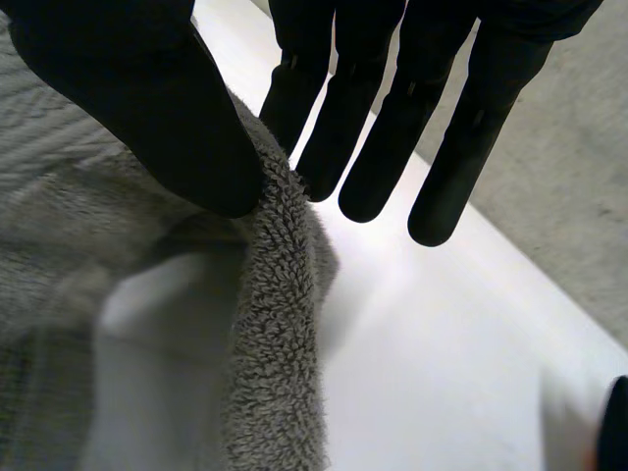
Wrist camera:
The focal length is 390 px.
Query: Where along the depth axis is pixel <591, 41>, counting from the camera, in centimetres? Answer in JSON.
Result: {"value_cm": 45.0}
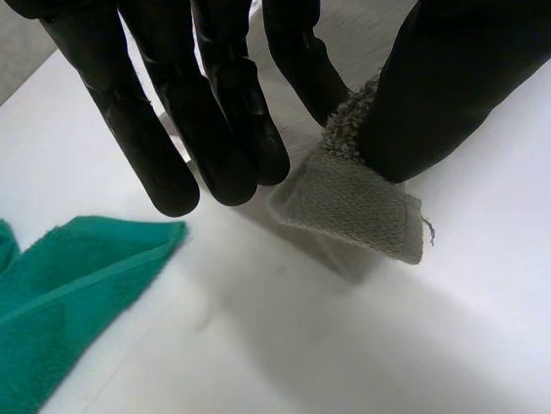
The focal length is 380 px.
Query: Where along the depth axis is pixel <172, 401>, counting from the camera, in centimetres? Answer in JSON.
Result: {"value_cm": 20.8}
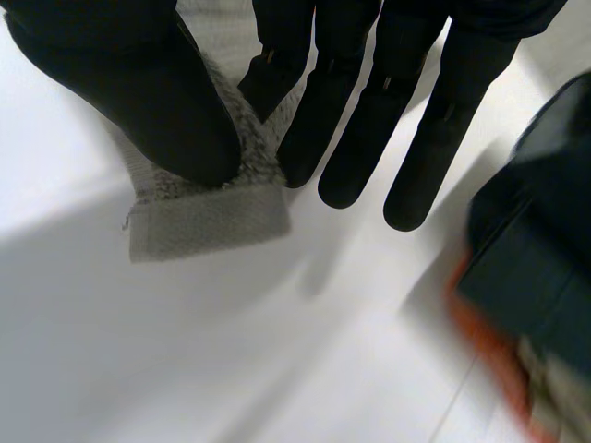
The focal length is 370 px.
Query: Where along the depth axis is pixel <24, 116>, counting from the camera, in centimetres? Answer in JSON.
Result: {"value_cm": 14.5}
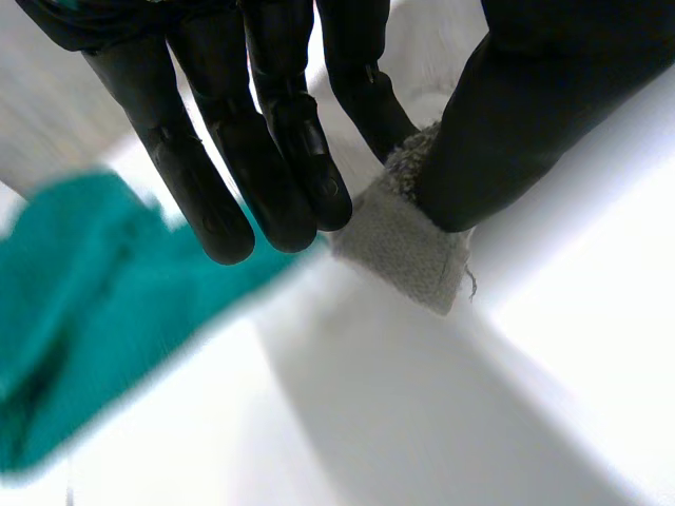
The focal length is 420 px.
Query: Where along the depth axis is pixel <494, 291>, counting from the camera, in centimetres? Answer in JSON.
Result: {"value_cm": 18.0}
